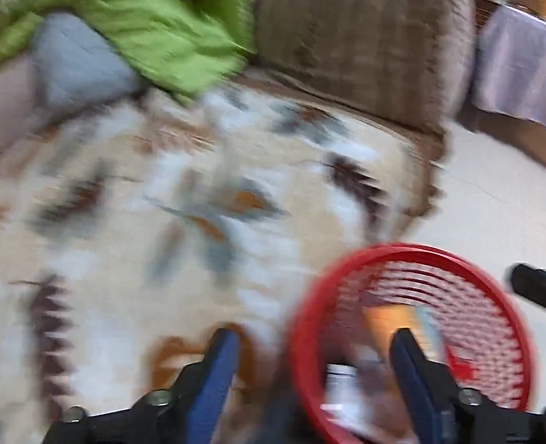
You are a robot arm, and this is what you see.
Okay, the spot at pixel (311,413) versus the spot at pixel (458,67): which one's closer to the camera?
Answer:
the spot at pixel (311,413)
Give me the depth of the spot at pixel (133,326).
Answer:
about 0.227m
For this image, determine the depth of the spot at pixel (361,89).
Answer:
about 0.490m
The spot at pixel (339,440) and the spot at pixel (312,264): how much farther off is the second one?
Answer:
about 0.131m
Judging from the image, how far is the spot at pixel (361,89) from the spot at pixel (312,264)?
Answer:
about 0.349m
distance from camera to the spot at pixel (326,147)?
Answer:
about 0.410m
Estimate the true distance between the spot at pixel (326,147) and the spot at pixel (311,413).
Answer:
about 0.326m
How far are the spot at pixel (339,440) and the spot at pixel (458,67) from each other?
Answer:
about 0.523m
